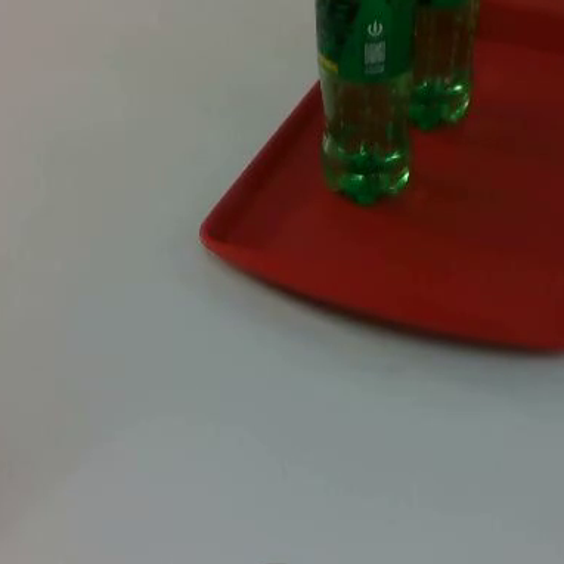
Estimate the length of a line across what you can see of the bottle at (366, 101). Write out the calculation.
Physical size ≈ 5.3 cm
Edges: (324, 101), (408, 101)
Size in the image = 408 − 324 = 84 px
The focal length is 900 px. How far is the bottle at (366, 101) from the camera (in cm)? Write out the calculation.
Distance = focal length × physical size ÷ size in the image = 900 × 5.3 ÷ 84 = 56.8 cm
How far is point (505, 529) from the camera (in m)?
0.45
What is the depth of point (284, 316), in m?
0.55
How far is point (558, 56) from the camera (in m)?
0.73
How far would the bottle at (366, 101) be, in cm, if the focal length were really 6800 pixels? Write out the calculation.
Distance = focal length × physical size ÷ size in the image = 6800 × 5.3 ÷ 84 = 429.0 cm
